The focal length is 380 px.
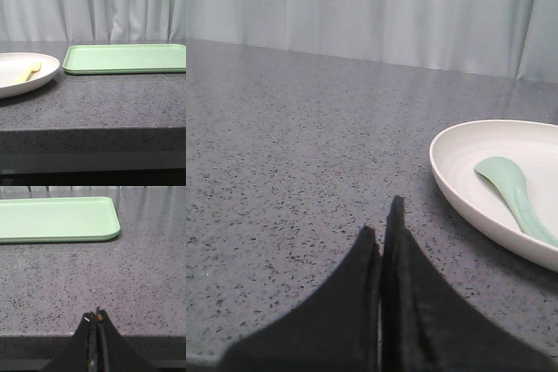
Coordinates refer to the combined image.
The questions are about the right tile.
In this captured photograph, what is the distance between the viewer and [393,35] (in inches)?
27.21

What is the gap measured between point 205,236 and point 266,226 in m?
0.034

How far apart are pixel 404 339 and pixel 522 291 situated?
0.535ft

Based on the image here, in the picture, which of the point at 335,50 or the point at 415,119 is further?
the point at 335,50

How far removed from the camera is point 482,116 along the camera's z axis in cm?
49.3

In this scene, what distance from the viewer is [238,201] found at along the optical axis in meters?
0.266

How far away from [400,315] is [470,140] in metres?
0.299

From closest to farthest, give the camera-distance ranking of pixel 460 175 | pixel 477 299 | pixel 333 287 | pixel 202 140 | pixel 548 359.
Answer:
pixel 548 359
pixel 333 287
pixel 477 299
pixel 460 175
pixel 202 140

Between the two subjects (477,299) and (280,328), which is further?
(477,299)

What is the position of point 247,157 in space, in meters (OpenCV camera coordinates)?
(-0.104, -0.024, 0.323)

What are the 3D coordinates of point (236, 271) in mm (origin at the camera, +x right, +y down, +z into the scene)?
(-71, 45, 208)

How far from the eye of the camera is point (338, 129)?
15.69 inches

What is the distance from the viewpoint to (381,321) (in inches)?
4.30

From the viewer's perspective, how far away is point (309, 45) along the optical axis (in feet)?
2.334

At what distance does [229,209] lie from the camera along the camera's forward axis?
0.844 feet

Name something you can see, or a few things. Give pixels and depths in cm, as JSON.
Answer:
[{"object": "plate", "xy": [466, 201], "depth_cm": 24.2}, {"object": "spoon", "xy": [512, 190], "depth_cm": 29.1}]

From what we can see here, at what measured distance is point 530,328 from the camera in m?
0.192

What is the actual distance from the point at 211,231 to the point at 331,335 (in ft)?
0.632
